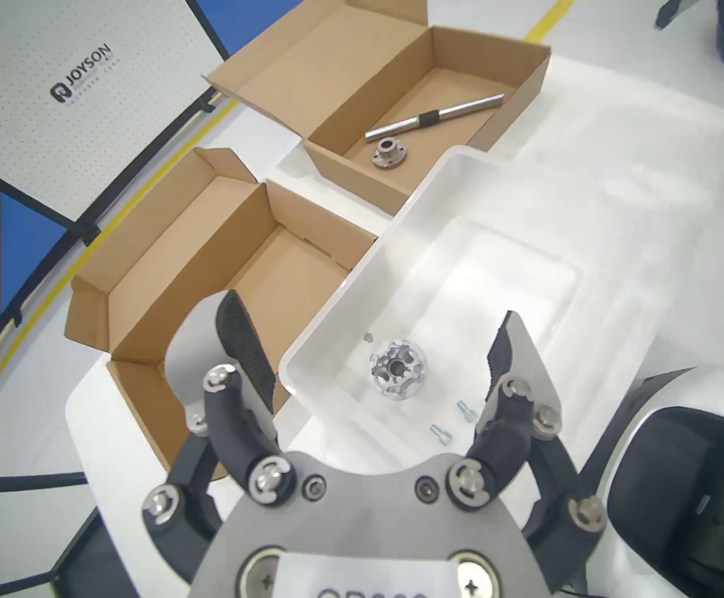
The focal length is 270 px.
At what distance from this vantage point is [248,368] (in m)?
0.096

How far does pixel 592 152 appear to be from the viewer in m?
0.327

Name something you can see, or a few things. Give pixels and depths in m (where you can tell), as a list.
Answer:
- slotted metal hub [399,369]: 0.274 m
- clear plastic tray [509,255]

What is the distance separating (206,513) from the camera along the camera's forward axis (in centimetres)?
7.2

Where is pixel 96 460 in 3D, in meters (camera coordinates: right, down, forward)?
(-0.391, 0.243, 0.377)

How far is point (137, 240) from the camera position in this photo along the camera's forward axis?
48.0 cm

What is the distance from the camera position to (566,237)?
0.291 meters

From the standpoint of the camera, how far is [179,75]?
1.532 metres

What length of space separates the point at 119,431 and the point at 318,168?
51.1 centimetres

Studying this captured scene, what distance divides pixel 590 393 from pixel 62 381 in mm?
2130

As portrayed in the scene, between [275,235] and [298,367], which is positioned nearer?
[298,367]

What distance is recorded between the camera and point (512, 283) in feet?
1.031

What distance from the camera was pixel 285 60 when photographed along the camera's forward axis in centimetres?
43.8

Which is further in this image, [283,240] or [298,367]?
[283,240]

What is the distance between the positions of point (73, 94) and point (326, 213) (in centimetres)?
200.1

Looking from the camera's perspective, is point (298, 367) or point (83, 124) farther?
point (83, 124)

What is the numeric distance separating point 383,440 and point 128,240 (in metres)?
0.542

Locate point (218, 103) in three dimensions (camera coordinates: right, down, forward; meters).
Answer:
(-0.863, -1.237, 1.643)
